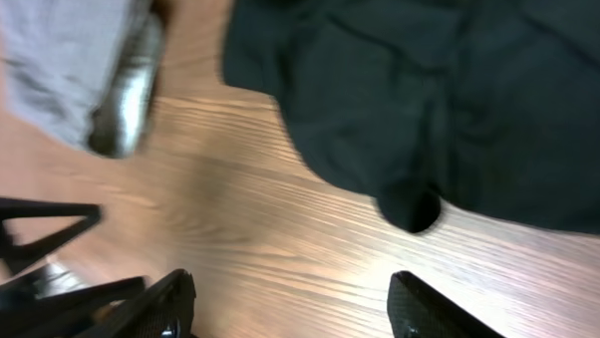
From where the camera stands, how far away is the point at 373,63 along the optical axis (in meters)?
0.284

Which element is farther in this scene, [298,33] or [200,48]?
[200,48]

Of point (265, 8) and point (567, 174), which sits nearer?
point (567, 174)

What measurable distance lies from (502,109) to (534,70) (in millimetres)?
32

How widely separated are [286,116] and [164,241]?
0.309 metres

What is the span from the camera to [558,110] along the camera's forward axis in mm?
228

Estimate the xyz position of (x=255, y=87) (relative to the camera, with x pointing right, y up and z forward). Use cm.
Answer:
(-4.8, 8.8, 34.8)

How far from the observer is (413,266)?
0.971 ft

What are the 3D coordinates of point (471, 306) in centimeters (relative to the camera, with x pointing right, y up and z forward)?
(14.5, -11.6, 27.5)

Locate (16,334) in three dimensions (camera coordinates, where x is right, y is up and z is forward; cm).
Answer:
(-12.7, -7.4, 14.0)

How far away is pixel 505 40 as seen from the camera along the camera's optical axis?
0.777ft

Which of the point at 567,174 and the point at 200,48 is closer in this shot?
the point at 567,174

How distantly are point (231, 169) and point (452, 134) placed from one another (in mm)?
244

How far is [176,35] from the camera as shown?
0.398 m

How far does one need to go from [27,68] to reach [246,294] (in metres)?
0.429

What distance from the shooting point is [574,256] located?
23.2 centimetres

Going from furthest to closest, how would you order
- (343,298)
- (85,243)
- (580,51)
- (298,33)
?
(85,243) > (343,298) > (298,33) > (580,51)

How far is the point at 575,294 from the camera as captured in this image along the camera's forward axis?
9.30 inches

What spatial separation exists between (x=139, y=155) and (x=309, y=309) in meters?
0.340

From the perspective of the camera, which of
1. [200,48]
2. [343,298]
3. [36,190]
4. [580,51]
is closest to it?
[580,51]

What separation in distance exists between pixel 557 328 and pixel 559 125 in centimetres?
15.1

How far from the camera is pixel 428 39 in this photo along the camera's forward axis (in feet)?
0.864

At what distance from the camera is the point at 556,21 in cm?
21.5
